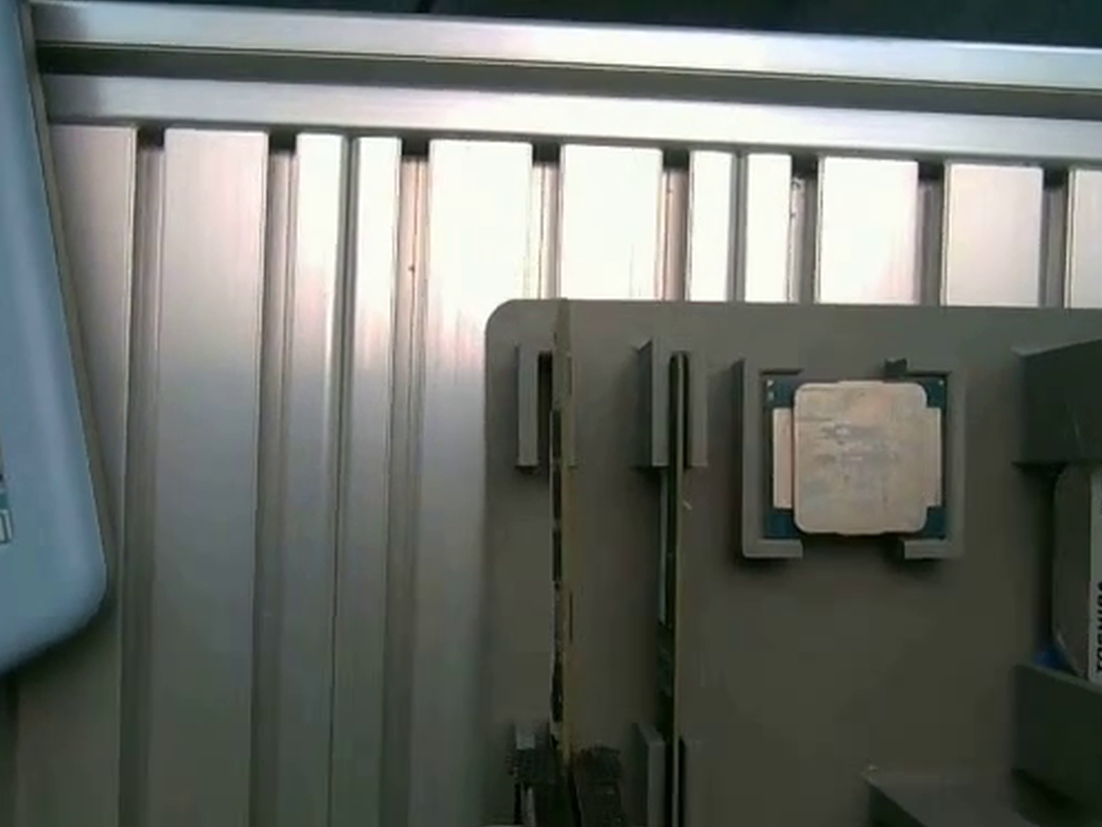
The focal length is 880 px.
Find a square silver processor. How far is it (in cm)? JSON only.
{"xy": [856, 473], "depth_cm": 24.7}
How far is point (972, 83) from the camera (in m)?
0.268
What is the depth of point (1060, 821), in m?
0.264
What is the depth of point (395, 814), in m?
0.264
